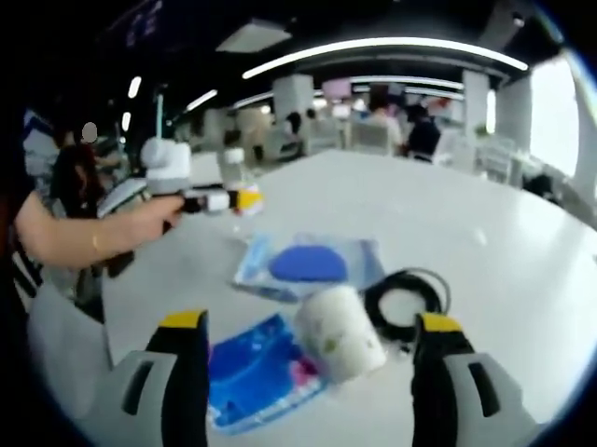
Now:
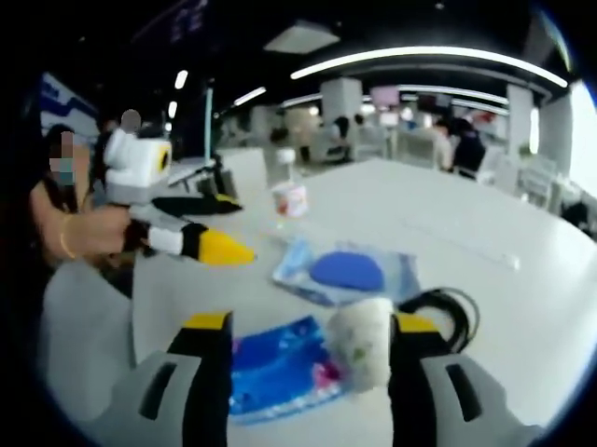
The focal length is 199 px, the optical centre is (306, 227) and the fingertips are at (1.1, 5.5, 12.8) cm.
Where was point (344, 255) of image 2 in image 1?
[303, 249]
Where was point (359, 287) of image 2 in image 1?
[321, 278]
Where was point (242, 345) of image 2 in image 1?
[214, 353]
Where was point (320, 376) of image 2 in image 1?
[298, 374]
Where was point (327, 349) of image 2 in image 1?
[299, 345]
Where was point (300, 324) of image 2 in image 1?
[268, 324]
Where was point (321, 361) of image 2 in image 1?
[296, 358]
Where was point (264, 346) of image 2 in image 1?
[236, 351]
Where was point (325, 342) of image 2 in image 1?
[294, 338]
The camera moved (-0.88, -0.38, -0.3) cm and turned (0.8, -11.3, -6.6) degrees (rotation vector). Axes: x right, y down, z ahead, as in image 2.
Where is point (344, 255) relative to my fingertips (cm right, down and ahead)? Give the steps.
Match in image 1: (303, 249)
Lens distortion: small
Corrected for the turn = (303, 249) rotated by (-0.8, 11.3, 6.6) degrees = (340, 254)
Disparity in x = 340 - 344 = -4 px, too small to triangulate
Depth by eye ≈ 31.7 cm
Right of the camera = (x - centre x) × depth / focal length = (344 - 306) × 31.7 / 199 = 6.1 cm
Down from the camera = (y - centre y) × depth / focal length = (255 - 227) × 31.7 / 199 = 4.5 cm
From the fingertips = (right, down, depth) - fingertips = (6.1, 4.5, 31.7) - (1.1, 5.5, 12.8) = (5.0, -1.0, 18.9) cm
If I closed now, would that point be between the fingertips? no
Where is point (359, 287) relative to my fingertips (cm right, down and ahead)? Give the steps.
Match in image 1: (321, 278)
Lens distortion: small
Corrected for the turn = (321, 278) rotated by (-0.8, 11.3, 6.6) degrees = (355, 286)
Disparity in x = 355 - 359 = -4 px, too small to triangulate
Depth by eye ≈ 25.8 cm
Right of the camera ≈ 7.2 cm
Down from the camera ≈ 8.3 cm
From the fingertips = (right, down, depth) - fingertips = (7.2, 8.3, 25.8) - (1.1, 5.5, 12.8) = (6.1, 2.8, 13.0) cm
If I closed now, would that point be between the fingertips? no
